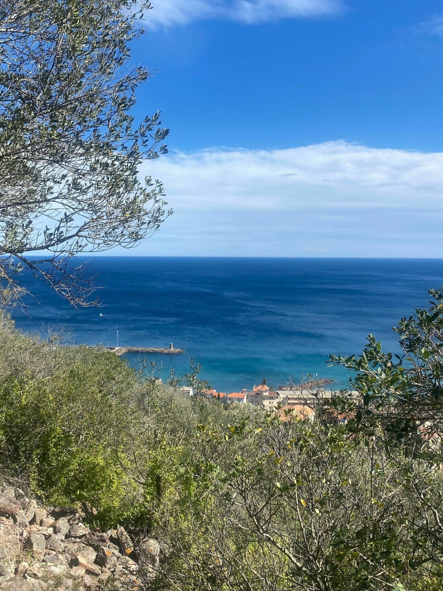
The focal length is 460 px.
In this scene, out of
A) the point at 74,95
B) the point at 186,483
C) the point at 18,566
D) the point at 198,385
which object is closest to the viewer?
the point at 74,95

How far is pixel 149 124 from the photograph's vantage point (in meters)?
6.41

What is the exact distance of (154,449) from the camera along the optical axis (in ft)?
39.2

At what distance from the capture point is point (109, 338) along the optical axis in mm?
61379

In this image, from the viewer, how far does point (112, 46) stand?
637 cm

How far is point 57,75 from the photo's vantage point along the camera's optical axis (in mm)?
5832

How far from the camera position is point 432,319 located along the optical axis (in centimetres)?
366

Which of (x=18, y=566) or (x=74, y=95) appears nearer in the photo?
(x=74, y=95)

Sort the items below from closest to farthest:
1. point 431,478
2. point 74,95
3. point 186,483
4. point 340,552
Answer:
point 340,552 < point 431,478 < point 74,95 < point 186,483

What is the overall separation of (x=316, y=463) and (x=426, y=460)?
1.38m

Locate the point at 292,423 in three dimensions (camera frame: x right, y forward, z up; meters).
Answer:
(0.83, 5.70, -1.52)

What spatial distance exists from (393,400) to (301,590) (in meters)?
2.40

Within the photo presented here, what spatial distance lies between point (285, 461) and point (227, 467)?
119 cm

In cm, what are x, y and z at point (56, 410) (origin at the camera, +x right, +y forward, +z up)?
(-437, 1216, -302)

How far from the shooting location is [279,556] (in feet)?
17.1

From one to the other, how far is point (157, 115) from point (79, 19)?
1.57m

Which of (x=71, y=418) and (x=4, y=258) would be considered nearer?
(x=4, y=258)

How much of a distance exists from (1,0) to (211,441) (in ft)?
19.9

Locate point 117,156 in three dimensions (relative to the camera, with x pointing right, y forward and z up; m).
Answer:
(-1.50, 6.38, 2.00)

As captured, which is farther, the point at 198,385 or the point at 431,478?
the point at 198,385

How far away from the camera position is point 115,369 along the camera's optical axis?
832 inches

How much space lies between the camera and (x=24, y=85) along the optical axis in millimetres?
5822

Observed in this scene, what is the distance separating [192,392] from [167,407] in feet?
21.1
